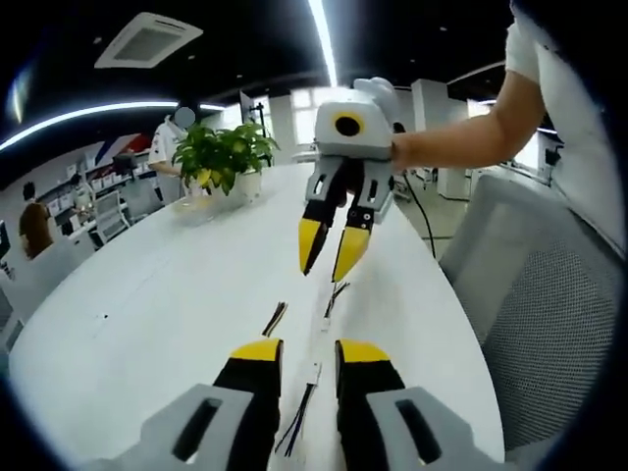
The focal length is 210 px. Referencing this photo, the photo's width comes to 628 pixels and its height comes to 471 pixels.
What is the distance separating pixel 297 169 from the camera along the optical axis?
4.709 feet

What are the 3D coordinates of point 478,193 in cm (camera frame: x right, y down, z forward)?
(26.0, -7.9, 23.8)

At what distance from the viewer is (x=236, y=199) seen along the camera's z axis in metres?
0.67

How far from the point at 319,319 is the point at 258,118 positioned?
100.06 inches

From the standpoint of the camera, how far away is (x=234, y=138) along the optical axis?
22.56 inches

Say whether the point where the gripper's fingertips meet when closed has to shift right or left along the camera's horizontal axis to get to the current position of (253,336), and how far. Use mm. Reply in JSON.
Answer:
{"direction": "left", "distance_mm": 66}

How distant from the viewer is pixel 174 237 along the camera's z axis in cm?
52.9

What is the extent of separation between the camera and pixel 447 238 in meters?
1.85

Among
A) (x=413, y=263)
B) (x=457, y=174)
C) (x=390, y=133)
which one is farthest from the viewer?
(x=457, y=174)

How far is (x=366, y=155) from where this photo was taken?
0.20 m

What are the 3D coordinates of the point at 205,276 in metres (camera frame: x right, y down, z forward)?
(-0.193, 0.058, 0.341)

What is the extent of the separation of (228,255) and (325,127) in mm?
320

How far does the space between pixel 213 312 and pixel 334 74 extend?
507.8 centimetres

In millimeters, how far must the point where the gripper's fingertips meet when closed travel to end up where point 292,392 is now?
95

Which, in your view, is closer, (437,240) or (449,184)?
(437,240)

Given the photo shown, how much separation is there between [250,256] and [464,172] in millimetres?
3876

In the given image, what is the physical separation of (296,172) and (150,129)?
5.53 meters

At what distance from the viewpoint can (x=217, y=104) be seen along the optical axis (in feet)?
14.18

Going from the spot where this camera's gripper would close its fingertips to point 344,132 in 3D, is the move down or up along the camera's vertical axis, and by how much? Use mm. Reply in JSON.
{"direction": "up", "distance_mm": 155}

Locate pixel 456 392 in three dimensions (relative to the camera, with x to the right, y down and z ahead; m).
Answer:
(0.138, 0.141, 0.121)

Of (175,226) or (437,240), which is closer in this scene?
(175,226)

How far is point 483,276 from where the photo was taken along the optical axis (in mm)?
214

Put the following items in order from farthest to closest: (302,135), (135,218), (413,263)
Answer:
(302,135), (135,218), (413,263)

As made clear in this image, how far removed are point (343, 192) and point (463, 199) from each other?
152.53 inches

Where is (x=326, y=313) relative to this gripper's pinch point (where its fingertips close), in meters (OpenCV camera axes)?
(0.021, 0.034, 0.120)

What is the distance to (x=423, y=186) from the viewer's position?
353.5 cm

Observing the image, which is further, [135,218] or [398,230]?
[135,218]
